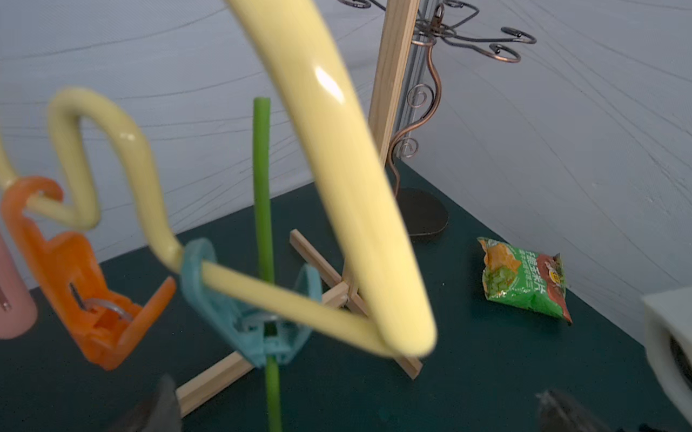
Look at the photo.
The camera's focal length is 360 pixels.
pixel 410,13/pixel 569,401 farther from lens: Pixel 410,13.
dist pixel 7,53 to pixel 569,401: 50 cm.
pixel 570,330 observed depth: 53 cm.
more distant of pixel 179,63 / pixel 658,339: Pixel 179,63.
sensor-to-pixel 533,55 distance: 56 cm.
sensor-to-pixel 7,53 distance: 36 cm.
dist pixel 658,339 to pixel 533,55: 56 cm.
